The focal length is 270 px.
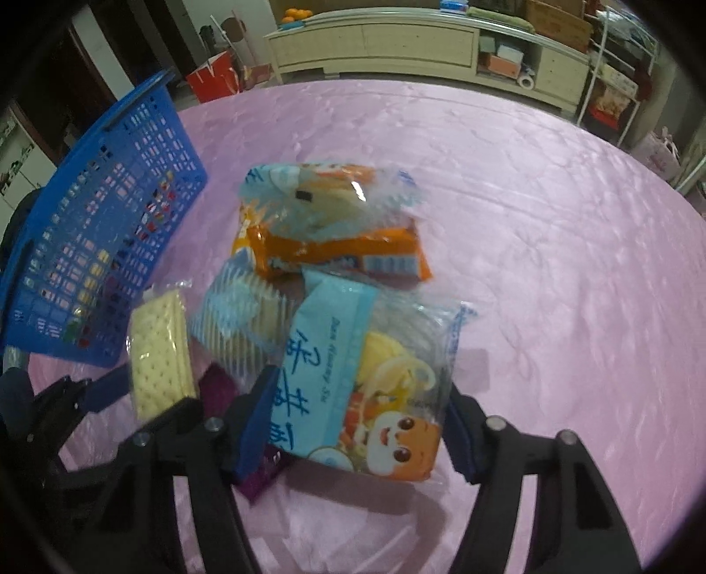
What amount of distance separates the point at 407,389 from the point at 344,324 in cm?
3.3

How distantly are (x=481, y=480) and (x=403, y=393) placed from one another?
0.041m

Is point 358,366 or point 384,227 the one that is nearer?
point 358,366

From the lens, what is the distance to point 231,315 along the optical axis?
0.136 m

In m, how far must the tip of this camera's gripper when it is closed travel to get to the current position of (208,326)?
0.089

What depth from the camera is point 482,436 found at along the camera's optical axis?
0.234 feet

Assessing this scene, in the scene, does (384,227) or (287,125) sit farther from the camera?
(287,125)

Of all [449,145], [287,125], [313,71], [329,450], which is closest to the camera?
[329,450]

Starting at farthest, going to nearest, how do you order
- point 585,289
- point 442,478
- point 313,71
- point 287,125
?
point 313,71 → point 287,125 → point 585,289 → point 442,478

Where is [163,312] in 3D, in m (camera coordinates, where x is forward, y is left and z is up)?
(0.135, 0.117, -0.008)

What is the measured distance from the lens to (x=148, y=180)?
15.1cm

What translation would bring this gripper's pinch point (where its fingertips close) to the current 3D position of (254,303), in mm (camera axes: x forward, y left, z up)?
(7, 54, 35)

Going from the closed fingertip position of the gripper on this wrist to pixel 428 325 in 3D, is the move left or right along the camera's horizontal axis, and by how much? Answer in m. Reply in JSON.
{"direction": "right", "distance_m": 0.026}

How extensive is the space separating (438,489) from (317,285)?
0.383 ft

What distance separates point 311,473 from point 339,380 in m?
0.068

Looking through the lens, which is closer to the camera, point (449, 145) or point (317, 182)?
point (317, 182)

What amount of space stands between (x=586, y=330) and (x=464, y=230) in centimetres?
10.6

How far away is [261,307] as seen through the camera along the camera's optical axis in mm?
135

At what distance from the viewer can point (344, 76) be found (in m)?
1.107

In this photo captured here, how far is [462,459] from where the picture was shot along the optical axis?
0.070 meters

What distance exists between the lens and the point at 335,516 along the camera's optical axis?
108 millimetres

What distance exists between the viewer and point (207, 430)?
68 millimetres

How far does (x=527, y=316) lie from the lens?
134 millimetres

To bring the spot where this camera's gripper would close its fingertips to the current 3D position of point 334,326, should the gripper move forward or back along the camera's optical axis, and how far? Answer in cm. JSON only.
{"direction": "back", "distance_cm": 2.8}

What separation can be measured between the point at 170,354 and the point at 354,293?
11.0cm

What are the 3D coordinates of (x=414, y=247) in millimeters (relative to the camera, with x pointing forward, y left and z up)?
(136, -31, 27)

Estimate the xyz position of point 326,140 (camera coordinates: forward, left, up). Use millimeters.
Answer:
(218, 26, 147)
